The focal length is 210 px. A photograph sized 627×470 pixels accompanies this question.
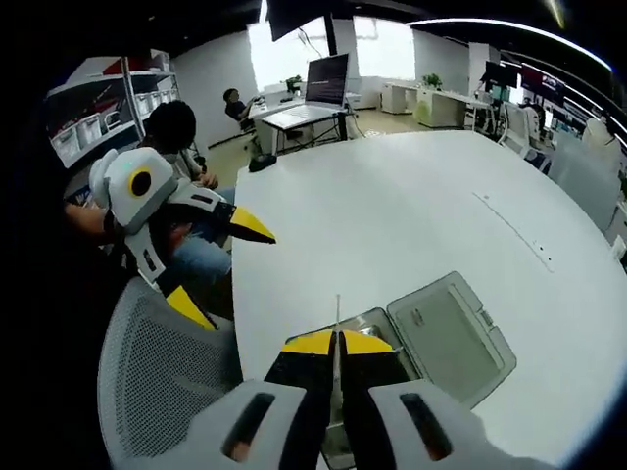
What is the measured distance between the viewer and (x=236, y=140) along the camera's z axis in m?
3.807

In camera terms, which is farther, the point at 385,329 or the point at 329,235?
the point at 329,235

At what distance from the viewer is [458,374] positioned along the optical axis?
0.521 feet

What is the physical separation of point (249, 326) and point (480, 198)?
56.4 centimetres

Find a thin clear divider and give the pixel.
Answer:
(338,315)

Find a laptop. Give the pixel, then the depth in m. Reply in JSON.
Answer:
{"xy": [323, 83], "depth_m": 0.698}

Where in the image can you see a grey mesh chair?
(162, 377)

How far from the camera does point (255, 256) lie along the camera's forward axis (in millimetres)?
356

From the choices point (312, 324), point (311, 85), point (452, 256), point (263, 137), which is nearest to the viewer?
point (312, 324)

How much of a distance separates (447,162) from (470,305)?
514 millimetres

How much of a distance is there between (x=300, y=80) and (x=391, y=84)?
2263 millimetres

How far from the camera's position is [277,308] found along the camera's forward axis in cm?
28.0

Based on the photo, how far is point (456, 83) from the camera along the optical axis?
3.716 m

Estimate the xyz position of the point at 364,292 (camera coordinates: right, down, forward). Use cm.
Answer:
(5.0, 7.6, 28.6)

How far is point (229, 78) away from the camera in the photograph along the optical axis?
9.477ft

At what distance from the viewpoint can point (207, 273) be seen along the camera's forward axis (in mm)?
648

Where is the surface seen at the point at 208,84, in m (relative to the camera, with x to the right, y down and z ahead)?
(-2.495, -3.175, 2.802)

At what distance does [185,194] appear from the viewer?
16.9 cm

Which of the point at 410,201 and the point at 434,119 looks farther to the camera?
the point at 434,119

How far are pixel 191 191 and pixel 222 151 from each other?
4.124 meters
